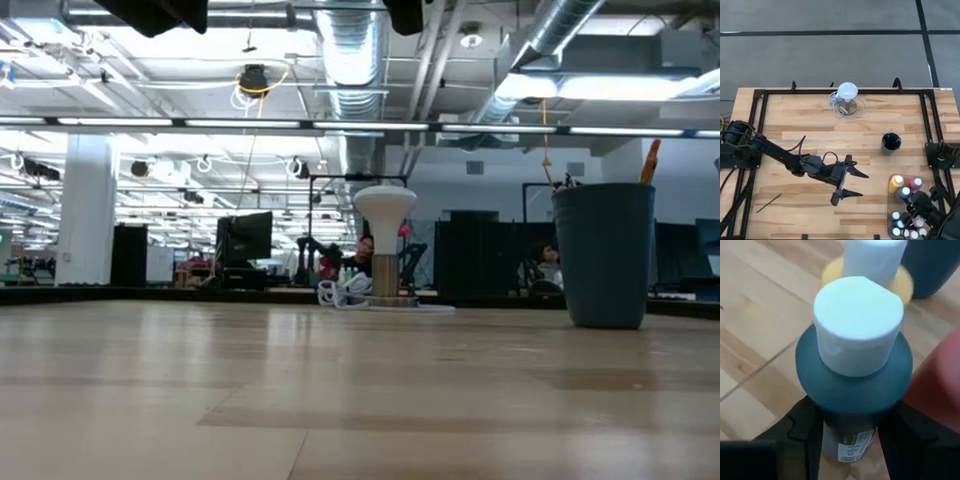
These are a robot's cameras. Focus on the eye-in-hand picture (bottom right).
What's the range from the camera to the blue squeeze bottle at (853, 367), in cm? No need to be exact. 7 cm.
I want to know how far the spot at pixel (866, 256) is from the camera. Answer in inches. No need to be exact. 3 in.
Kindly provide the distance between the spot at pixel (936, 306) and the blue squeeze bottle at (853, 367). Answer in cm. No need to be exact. 27 cm.
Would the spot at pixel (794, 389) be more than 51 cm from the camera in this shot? No.
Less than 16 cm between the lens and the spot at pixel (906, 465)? Yes.
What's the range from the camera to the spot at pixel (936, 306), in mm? 293 mm.
